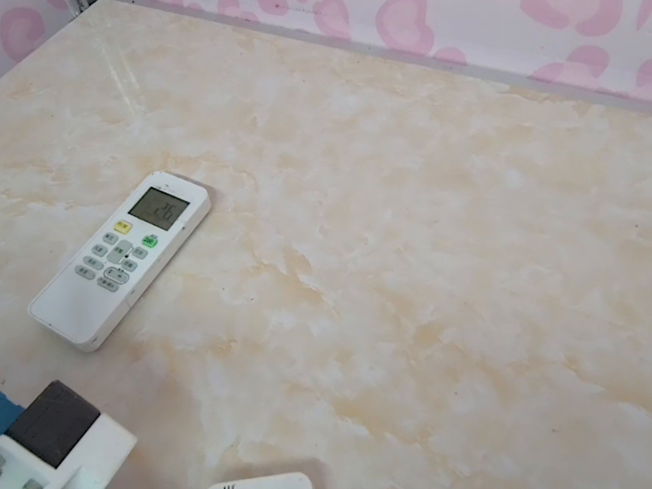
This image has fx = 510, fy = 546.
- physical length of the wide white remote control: 12.9 cm
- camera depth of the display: 36.2 cm
